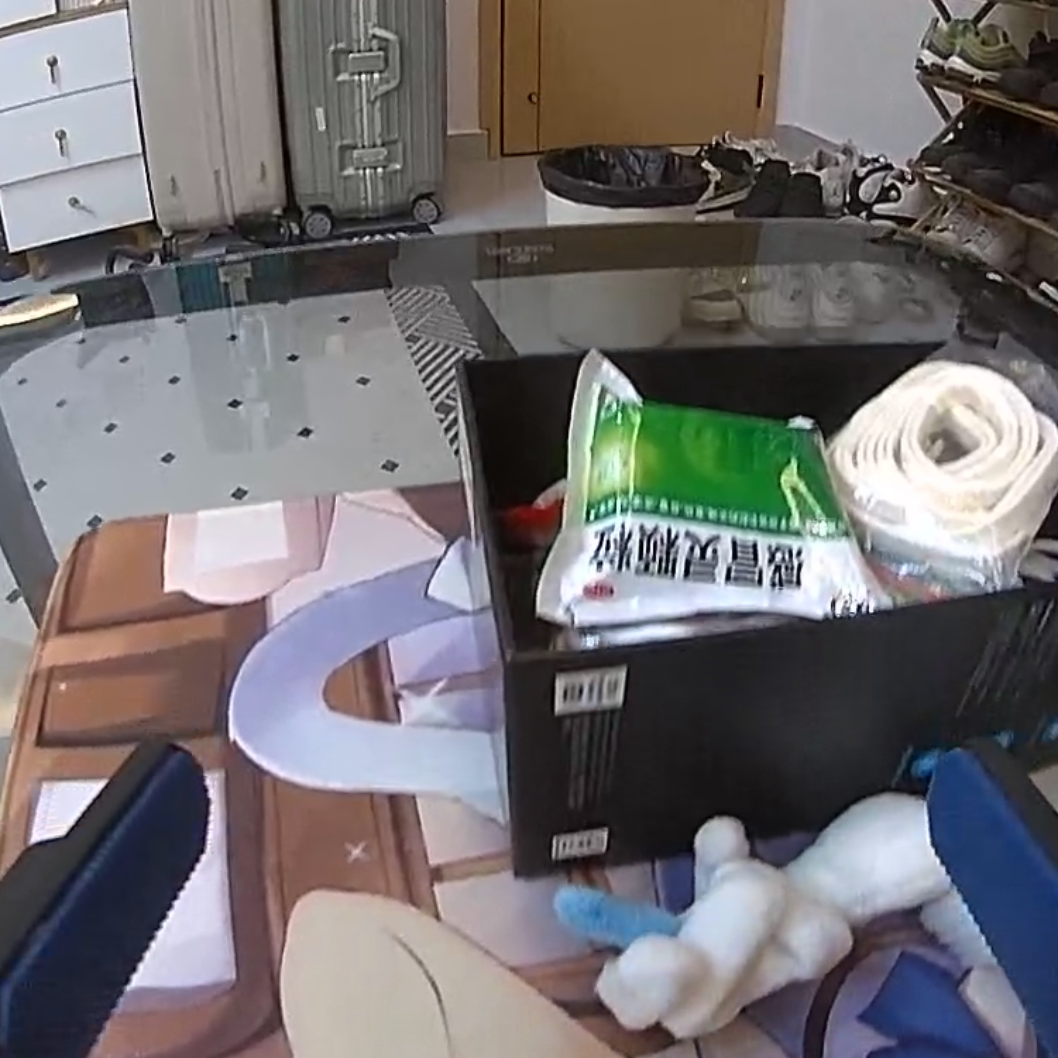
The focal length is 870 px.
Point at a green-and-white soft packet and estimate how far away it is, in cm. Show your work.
Position in the image: (696, 504)
Edges: (566, 493), (861, 550)
Span in the image = √((861 − 566)² + (550 − 493)²) = 300 px
Actual span ≈ 7.0 cm
Depth = focal length × actual span / span in the image = 870 × 7.0 / 300 = 20.3 cm
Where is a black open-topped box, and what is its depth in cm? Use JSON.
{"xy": [801, 727], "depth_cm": 17.4}
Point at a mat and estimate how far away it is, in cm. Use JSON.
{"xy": [239, 628], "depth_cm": 25.2}
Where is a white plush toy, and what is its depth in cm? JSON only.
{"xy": [772, 917], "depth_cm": 14.8}
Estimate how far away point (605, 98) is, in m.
2.331
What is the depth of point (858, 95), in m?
2.153
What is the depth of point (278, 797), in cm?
20.4
